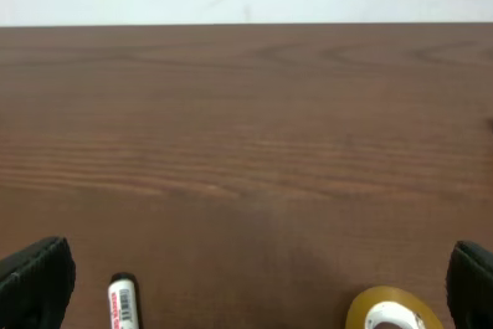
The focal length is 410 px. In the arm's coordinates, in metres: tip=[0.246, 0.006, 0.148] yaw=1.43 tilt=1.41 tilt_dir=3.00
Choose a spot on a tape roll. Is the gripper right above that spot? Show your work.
Tape roll: at (384, 304)
Spot straight below the gripper: below the picture
Error right in the picture ≈ 0.070 m
Error up in the picture ≈ 0.070 m
Picture right, in the arm's axes = (cos(yaw), sin(yaw)) = (cos(1.43), sin(1.43)) = (0.140, 0.990)
Picture up, in the arm's axes = (-sin(yaw), cos(yaw)) = (-0.990, 0.140)
Move = error right · picture right + error up · picture up = 0.070 · (0.140, 0.990) + 0.070 · (-0.990, 0.140) = (-0.059, 0.079) m
New position = tip + move = (0.246, 0.006) + (-0.059, 0.079) = (0.187, 0.085) m
Distance to move = √((-0.059)² + 0.079²) = 0.099 m
Lined up (within 0.02 m)? 0.099 ≥ 0.02, so no
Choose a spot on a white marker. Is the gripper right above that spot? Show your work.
White marker: at (122, 292)
Spot straight below the gripper: below the picture
Error right in the picture ≈ -0.088 m
Error up in the picture ≈ 0.084 m
Picture right, in the arm's axes = (cos(yaw), sin(yaw)) = (cos(1.43), sin(1.43)) = (0.140, 0.990)
Picture up, in the arm's axes = (-sin(yaw), cos(yaw)) = (-0.990, 0.140)
Move = error right · picture right + error up · picture up = -0.088 · (0.140, 0.990) + 0.084 · (-0.990, 0.140) = (-0.095, -0.075) m
New position = tip + move = (0.246, 0.006) + (-0.095, -0.075) = (0.151, -0.069) m
Distance to move = √((-0.095)² + (-0.075)²) = 0.121 m
Lined up (within 0.02 m)? 0.121 ≥ 0.02, so no
